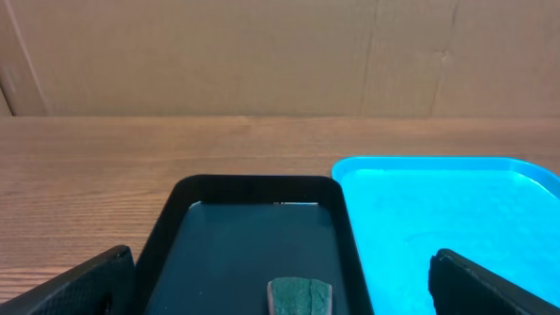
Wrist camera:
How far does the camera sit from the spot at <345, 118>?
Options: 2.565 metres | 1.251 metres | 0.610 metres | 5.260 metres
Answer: 0.610 metres
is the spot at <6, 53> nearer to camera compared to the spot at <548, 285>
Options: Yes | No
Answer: No
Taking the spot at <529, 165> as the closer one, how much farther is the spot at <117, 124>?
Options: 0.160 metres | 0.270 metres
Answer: 0.160 metres
